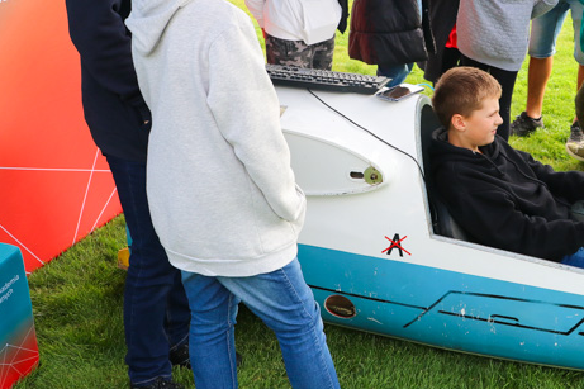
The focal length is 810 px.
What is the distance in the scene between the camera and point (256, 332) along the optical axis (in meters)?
3.37

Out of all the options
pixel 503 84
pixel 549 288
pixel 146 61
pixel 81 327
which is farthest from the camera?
pixel 503 84

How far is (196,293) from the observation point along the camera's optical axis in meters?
2.41

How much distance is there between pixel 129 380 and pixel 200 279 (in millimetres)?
870

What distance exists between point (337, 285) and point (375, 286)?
15cm

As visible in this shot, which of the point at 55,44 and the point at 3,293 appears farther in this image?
the point at 55,44

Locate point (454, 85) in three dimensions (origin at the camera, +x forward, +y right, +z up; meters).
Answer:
(2.98, 0.60, 0.40)

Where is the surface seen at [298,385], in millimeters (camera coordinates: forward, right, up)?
(2490, 22, -569)

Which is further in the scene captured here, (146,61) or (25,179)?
(25,179)

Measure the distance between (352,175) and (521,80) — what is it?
4.33 metres

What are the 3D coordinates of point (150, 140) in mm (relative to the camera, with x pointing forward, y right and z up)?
(2253, -386, 151)

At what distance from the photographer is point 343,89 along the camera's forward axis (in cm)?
302

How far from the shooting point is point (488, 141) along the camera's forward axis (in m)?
3.01

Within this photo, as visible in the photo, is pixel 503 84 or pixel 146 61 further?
pixel 503 84

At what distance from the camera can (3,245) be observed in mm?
3112

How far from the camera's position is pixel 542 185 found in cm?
320

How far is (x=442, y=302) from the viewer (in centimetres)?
287

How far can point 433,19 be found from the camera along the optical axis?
485 centimetres

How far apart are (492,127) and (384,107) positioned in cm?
41

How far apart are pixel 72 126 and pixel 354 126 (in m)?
1.90

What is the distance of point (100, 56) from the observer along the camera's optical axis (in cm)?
251

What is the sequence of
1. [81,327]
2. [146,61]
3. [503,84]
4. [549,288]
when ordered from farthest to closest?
[503,84] → [81,327] → [549,288] → [146,61]

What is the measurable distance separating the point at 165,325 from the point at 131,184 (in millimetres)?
764
